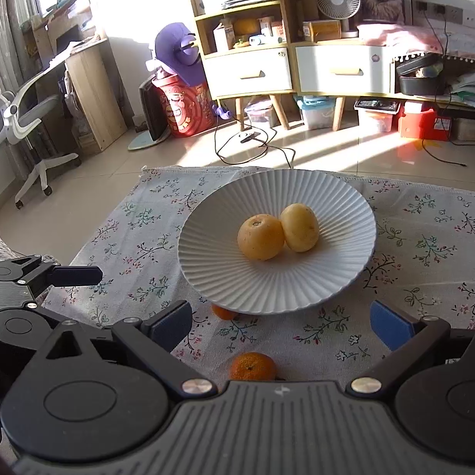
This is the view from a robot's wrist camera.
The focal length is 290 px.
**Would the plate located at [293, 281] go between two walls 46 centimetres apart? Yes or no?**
Yes

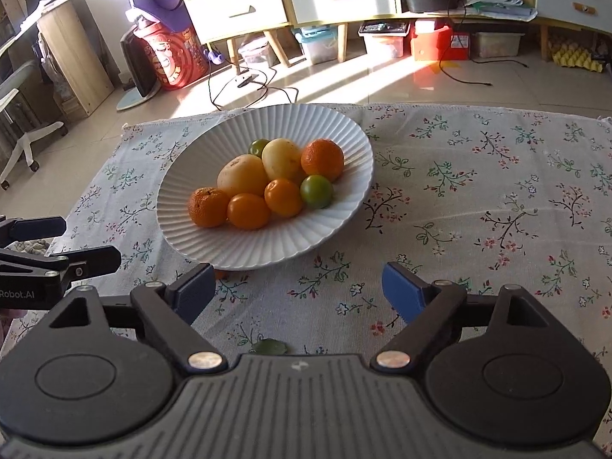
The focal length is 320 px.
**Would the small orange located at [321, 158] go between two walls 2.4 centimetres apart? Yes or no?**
No

